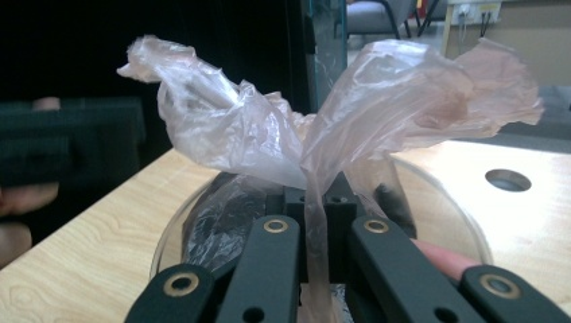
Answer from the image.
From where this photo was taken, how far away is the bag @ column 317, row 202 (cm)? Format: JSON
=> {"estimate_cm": 8.1}
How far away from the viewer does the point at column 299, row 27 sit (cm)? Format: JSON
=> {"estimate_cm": 133.0}
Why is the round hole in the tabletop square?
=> It isn't square; the hole is round.
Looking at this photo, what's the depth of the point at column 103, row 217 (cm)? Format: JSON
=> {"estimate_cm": 43.1}
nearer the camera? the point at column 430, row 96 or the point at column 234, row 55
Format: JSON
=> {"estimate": "point at column 430, row 96"}
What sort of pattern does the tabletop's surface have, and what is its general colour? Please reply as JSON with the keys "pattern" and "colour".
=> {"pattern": "wood grain", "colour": "light brown"}
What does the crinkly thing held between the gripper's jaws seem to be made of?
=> It seems to be made of thin, see-through plastic film.
